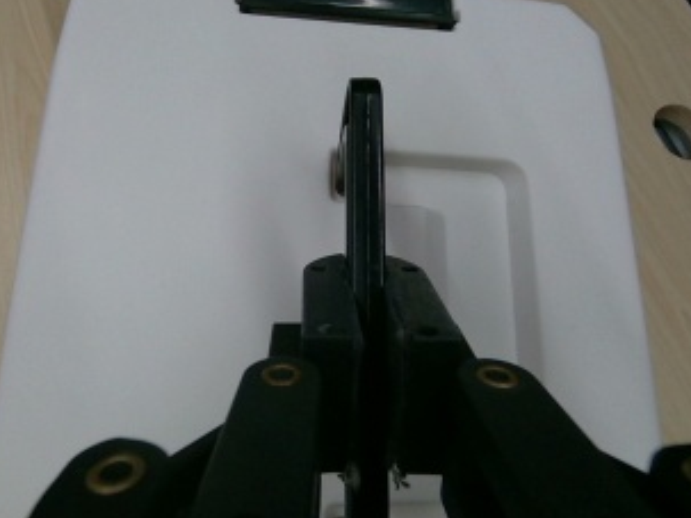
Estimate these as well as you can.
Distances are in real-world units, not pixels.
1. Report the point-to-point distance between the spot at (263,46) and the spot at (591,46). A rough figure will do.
approx. 11 centimetres
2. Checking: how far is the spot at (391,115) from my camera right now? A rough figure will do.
approx. 15 centimetres
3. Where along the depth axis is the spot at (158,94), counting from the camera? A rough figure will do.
approx. 14 centimetres
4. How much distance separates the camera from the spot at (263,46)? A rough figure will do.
approx. 15 centimetres
